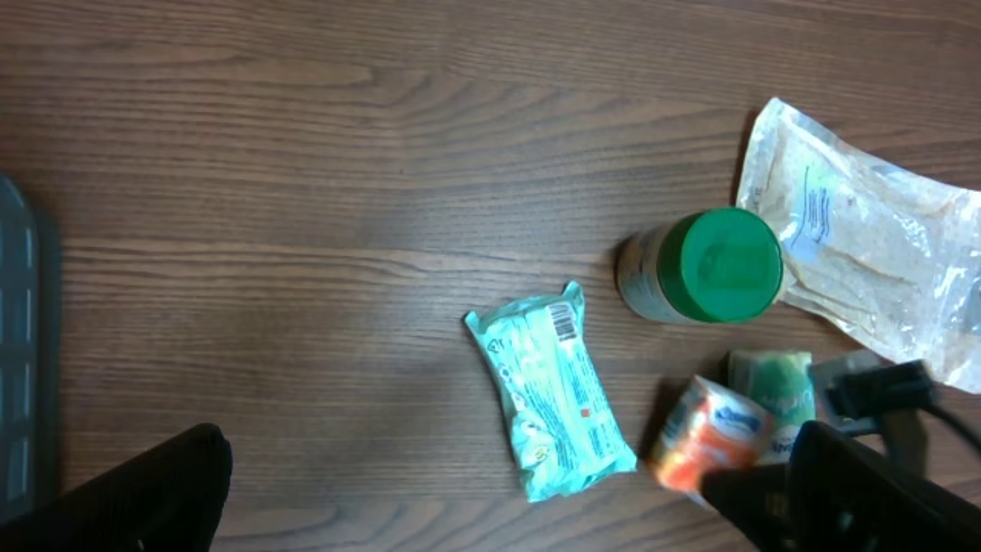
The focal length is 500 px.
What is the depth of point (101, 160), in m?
0.297
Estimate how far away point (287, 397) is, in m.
0.307
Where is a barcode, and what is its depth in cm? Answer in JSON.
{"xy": [563, 322], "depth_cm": 32.0}
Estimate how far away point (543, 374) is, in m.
0.314
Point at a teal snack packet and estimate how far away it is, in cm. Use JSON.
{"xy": [768, 373], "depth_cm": 34.1}
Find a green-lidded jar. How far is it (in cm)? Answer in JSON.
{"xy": [699, 267], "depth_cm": 27.5}
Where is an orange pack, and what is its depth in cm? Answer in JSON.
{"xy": [721, 427], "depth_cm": 31.9}
